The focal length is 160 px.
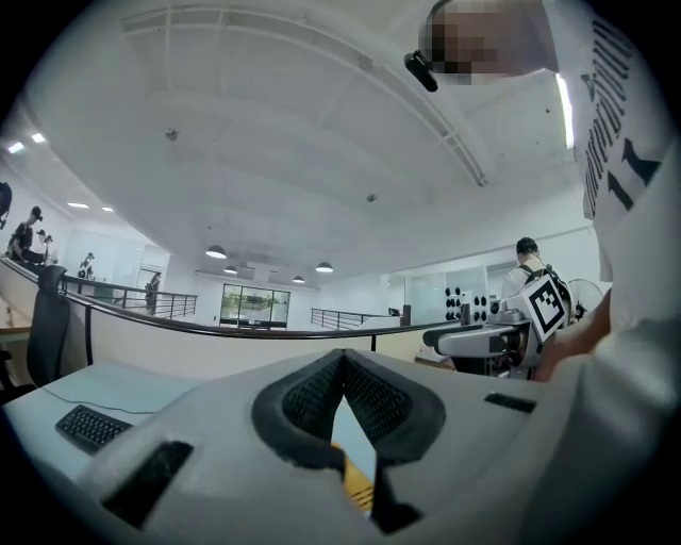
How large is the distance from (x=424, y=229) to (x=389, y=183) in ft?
4.401

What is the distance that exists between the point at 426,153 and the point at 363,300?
4.536 m

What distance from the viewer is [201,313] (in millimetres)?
5576

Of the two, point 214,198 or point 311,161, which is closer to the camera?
point 311,161

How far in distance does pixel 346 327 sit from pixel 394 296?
2115 millimetres

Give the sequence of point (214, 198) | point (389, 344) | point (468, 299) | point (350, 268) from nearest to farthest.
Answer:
point (389, 344), point (214, 198), point (468, 299), point (350, 268)

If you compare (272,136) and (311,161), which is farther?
(311,161)

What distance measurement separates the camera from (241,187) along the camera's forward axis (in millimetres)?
3120

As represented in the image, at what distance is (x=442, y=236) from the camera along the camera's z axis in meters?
3.090

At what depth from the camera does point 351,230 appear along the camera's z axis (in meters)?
5.050

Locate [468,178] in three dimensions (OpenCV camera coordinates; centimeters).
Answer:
(259.0, -183.9, 243.7)

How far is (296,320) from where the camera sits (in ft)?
22.448

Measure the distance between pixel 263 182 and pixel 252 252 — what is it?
409.9 centimetres

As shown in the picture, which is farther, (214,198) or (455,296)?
(455,296)

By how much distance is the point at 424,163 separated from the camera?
2431mm

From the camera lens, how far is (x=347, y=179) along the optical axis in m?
3.061

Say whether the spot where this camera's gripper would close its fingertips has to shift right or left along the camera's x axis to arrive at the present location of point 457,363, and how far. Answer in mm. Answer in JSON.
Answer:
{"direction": "right", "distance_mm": 145}

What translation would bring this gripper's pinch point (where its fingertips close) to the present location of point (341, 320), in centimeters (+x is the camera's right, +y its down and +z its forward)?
(2.5, 195.9, 591.9)

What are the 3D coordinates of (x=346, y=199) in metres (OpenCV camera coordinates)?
(0.150, -1.699, 3.689)

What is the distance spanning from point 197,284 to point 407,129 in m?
8.776

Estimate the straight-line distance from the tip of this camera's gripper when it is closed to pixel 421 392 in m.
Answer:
0.067

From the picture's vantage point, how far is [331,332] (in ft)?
3.417

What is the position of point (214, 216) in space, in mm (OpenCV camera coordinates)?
(-3755, -1578, 3916)

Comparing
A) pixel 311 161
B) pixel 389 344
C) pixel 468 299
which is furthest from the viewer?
pixel 468 299

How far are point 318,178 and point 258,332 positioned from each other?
10.487ft

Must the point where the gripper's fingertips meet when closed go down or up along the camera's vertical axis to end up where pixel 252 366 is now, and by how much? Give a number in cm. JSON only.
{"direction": "down", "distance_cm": 46.6}

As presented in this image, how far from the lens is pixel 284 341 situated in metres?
0.831
